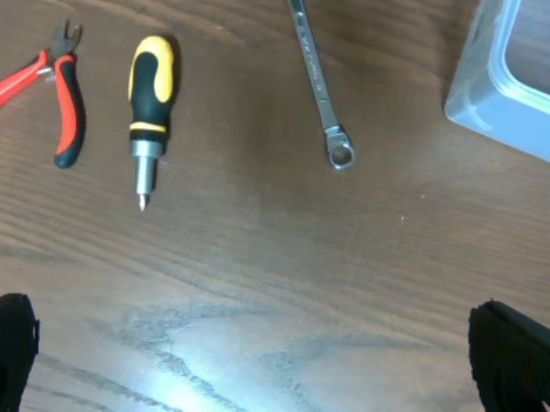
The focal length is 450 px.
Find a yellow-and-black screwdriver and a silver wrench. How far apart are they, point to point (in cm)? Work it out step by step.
Yellow-and-black screwdriver: pixel (150, 79), depth ≈ 30.3 cm
Silver wrench: pixel (341, 150), depth ≈ 32.0 cm
Difference in the image plane ≈ 14.0 cm
Depth difference = 32.0 − 30.3 = 1.7 cm
Straight-line distance = √(difference in the image plane² + depth difference²) = √(14.0² + 1.7²) = 14.1 cm
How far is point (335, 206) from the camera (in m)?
0.315
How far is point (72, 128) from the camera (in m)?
0.317
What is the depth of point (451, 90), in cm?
32.3
